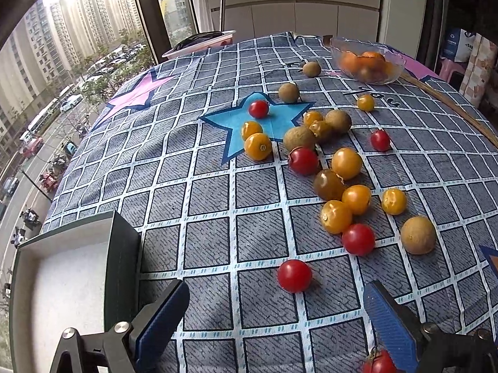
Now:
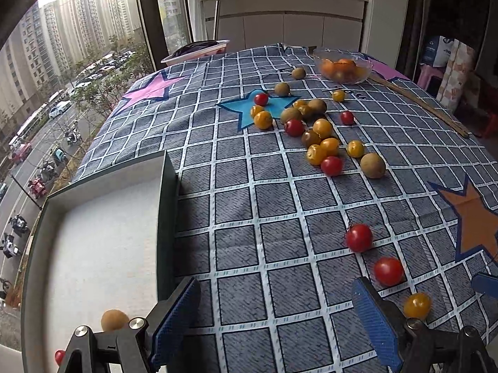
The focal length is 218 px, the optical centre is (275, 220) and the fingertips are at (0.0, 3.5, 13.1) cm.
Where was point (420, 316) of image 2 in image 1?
out of view
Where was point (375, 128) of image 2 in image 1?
[417, 157]
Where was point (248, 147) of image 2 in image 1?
[234, 193]
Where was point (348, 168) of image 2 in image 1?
[382, 234]
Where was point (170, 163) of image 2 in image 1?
[122, 226]
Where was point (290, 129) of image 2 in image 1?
[297, 165]
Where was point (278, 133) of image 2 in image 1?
[280, 167]
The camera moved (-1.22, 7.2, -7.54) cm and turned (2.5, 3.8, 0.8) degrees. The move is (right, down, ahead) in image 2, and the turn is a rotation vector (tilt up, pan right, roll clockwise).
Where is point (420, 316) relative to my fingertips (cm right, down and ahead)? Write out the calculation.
In image 1: out of view, so can't triangulate
Depth by eye ≈ 12.3 cm
Right of the camera ≈ 10.7 cm
Down from the camera ≈ 7.2 cm
Offset = (right, down, depth) - fingertips = (10.7, 7.2, 12.3) - (0.0, 3.5, 13.1) = (10.7, 3.7, -0.8) cm
Would the fingertips close on that exact spot? no
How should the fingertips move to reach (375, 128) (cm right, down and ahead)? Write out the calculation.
In image 1: (417, 157)
Lens distortion: too large to triangulate
Depth by eye ≈ 26.5 cm
Right of the camera ≈ 14.1 cm
Down from the camera ≈ -12.9 cm
Offset = (right, down, depth) - fingertips = (14.1, -12.9, 26.5) - (0.0, 3.5, 13.1) = (14.1, -16.4, 13.4) cm
Would the fingertips close on that exact spot? no
